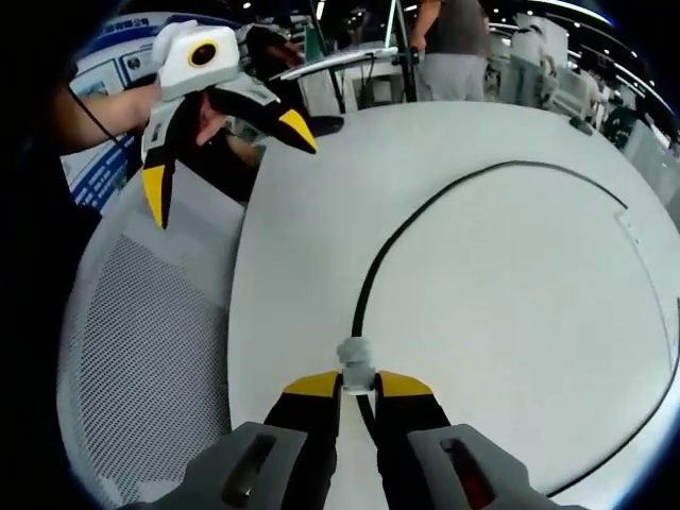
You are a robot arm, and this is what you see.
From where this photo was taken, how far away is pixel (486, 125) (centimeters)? 32.6 cm.
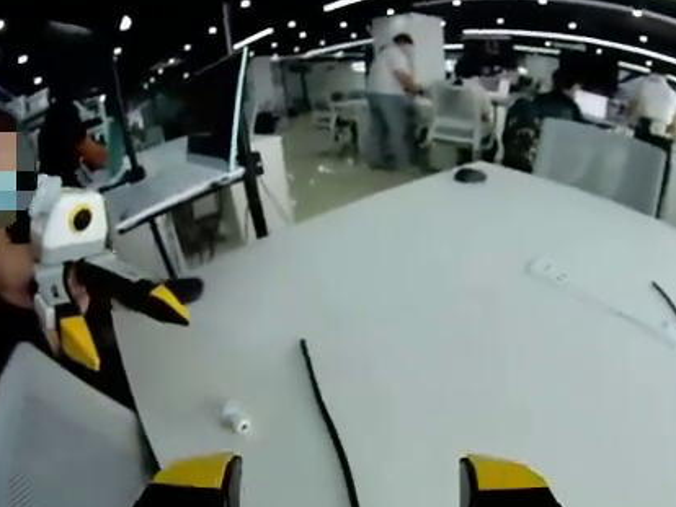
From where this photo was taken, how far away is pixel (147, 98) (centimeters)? 403.6 cm.
